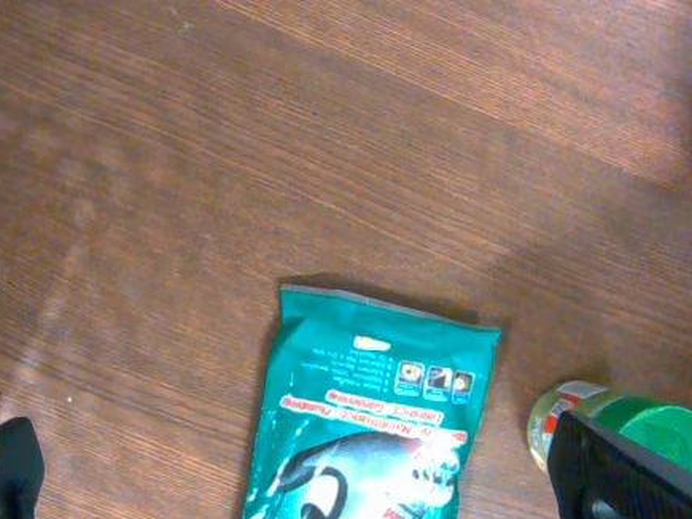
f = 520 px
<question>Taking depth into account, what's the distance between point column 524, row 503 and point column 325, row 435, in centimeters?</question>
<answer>Around 14.1 centimeters.</answer>
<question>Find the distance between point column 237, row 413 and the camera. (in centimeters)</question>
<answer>I'd say 32.4 centimeters.</answer>
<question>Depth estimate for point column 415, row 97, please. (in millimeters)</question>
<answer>Roughly 360 millimeters.</answer>
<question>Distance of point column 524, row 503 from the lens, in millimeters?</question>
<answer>About 344 millimeters.</answer>
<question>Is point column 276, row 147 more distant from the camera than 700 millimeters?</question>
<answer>No</answer>
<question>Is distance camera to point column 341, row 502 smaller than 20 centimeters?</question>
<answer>No</answer>
